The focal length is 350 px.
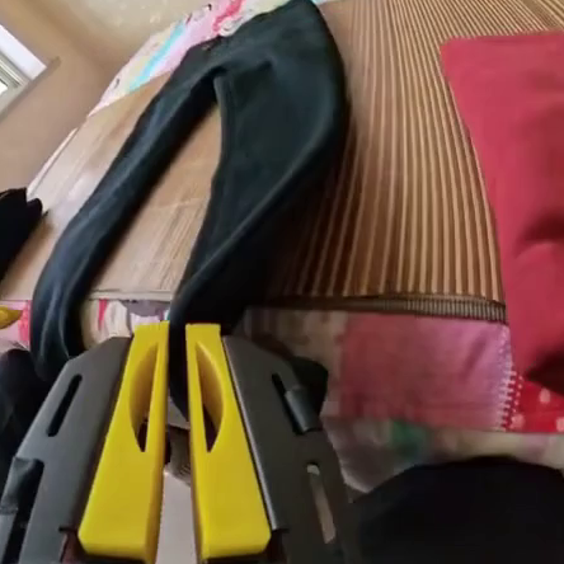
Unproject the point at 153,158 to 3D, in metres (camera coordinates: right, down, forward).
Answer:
(-0.190, -0.199, 0.519)

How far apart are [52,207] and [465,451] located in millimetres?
903

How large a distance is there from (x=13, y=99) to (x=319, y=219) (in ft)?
5.920

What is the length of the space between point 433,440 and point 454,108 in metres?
0.301

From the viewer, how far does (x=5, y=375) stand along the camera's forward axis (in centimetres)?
43.3

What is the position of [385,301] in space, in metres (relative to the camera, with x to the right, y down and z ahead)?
(0.069, 0.012, 0.238)

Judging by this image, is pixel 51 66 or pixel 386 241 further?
pixel 51 66

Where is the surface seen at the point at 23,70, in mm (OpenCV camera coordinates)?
(-1264, -1221, 1408)

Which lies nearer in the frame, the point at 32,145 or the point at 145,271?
the point at 145,271

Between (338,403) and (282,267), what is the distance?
0.379ft

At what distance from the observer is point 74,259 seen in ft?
1.416

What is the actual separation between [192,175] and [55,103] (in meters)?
1.597

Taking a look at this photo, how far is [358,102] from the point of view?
40.1cm

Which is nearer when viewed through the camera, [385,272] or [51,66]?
[385,272]

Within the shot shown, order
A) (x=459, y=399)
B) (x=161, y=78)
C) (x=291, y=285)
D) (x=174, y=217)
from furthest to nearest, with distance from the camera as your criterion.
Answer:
(x=161, y=78) > (x=174, y=217) > (x=291, y=285) > (x=459, y=399)

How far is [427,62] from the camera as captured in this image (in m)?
0.397

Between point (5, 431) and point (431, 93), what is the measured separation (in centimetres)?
68.4

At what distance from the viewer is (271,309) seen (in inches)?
10.90

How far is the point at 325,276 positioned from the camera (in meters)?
0.272

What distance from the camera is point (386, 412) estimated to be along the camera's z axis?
0.224 meters

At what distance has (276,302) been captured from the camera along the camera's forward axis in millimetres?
278

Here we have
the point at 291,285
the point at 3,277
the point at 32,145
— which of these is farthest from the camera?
the point at 32,145

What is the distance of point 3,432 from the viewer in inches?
14.14
